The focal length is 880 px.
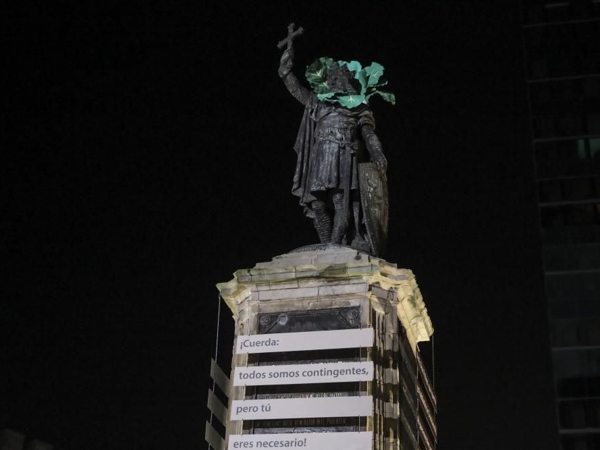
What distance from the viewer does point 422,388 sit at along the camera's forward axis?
17.0 meters

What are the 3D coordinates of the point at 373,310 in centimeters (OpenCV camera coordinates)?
(113, 132, 1343)

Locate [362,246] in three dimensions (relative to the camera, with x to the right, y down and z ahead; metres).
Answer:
(1.05, 0.37, 14.82)

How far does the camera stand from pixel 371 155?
50.6 feet

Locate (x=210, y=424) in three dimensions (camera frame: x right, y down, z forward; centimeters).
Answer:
(-138, 306, 1349)

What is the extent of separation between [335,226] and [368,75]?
9.46ft

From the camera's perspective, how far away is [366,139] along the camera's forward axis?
1560 cm

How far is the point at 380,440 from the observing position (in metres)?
12.6

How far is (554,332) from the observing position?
5623 centimetres

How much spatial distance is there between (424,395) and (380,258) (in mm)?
4553

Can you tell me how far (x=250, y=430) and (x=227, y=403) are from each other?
1027 mm

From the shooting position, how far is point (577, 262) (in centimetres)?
5845

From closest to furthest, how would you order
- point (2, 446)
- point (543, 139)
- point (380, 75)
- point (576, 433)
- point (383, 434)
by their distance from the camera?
point (383, 434), point (380, 75), point (2, 446), point (576, 433), point (543, 139)

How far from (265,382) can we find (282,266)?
6.34 feet

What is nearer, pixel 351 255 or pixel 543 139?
pixel 351 255

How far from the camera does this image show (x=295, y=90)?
16175 mm

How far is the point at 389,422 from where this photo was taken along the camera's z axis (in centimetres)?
1286

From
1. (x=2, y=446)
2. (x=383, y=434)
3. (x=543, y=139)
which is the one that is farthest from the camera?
(x=543, y=139)

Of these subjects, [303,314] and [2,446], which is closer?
[303,314]

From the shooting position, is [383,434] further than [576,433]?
No

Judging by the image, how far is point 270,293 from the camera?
13931 mm

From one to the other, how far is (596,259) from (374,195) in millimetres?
46837

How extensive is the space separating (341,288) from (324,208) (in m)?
2.16
